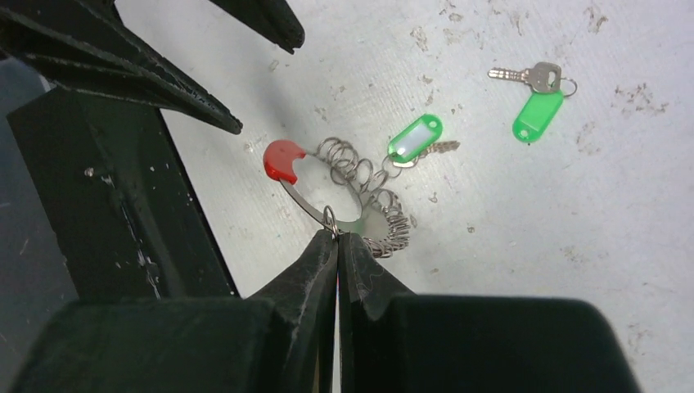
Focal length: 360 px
Prompt: Whats the length of the green tag
Give it in mm. Roughly is fine.
Response: About 48 mm, I think.

Prompt: Looking at the picture, what's the actual width of the green tag in mm? Roughly is fine.
Response: Close to 22 mm.

Prompt: What's the depth to the keys in mm? Roughly is fine.
Response: Approximately 273 mm.

